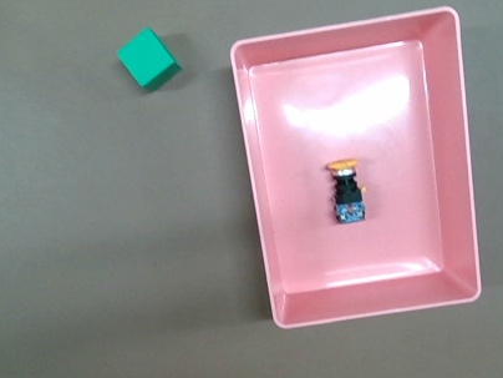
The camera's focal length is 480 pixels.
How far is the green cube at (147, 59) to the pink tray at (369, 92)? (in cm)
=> 27.0 centimeters
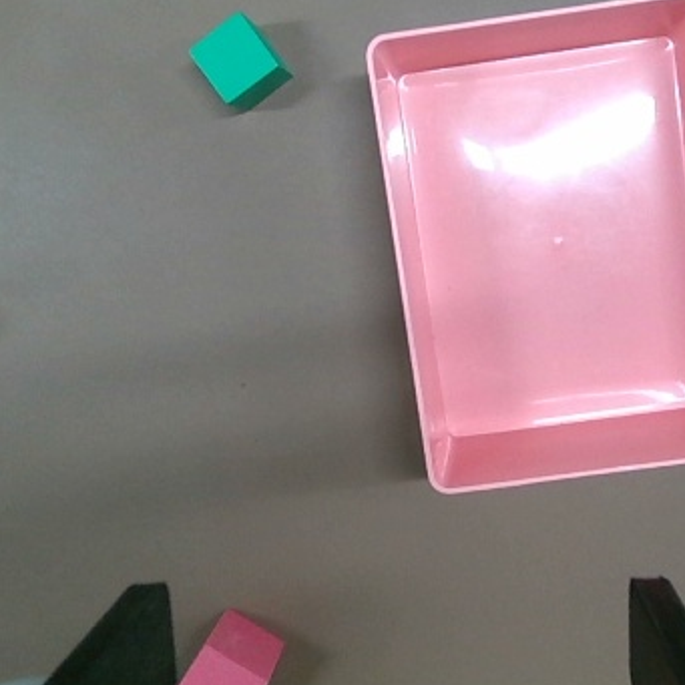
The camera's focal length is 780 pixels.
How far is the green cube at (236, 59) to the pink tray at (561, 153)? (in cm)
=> 25.6 centimeters
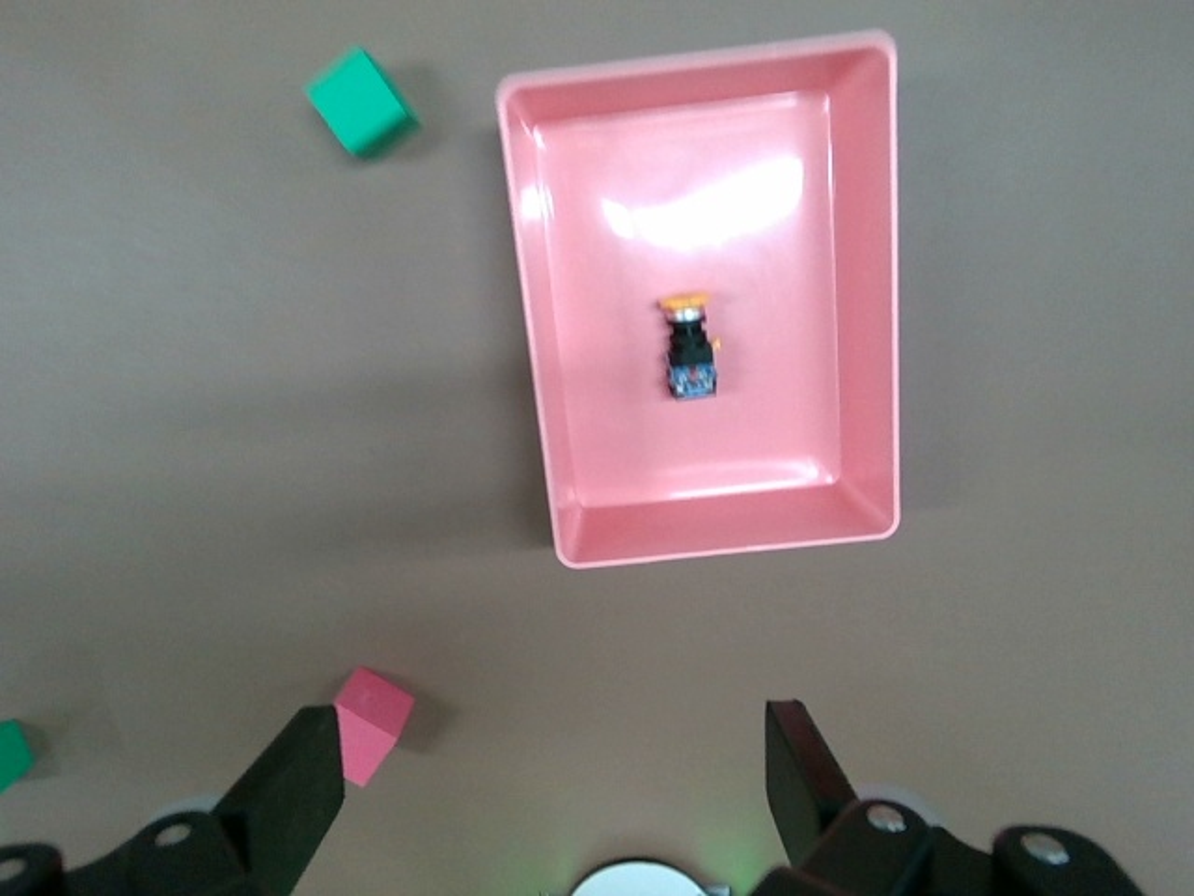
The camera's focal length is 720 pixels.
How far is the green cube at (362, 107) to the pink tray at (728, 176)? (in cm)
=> 26.2 centimeters
